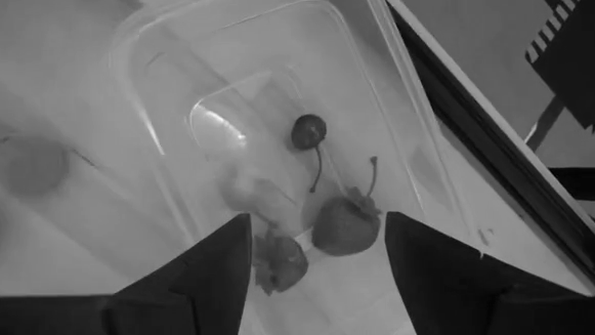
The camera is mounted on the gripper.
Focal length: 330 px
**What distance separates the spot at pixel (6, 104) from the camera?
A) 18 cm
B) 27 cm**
A

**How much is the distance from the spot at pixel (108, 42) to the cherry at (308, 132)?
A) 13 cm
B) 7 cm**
A

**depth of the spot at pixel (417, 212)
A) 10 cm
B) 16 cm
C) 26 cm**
C

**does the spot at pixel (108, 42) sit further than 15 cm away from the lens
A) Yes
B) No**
A

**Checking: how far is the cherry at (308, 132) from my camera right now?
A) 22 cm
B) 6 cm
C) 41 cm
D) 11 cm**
A

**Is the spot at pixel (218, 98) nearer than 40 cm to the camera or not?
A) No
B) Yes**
B

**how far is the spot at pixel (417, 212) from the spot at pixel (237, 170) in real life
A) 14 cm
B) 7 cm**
A

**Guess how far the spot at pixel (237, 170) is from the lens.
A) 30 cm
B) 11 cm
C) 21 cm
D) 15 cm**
C

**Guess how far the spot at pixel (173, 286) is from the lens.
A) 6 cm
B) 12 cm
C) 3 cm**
A

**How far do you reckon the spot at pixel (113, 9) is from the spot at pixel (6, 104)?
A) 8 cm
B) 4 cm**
A

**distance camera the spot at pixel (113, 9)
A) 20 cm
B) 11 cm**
A

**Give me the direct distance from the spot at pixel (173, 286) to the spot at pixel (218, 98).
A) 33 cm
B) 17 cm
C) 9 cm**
B

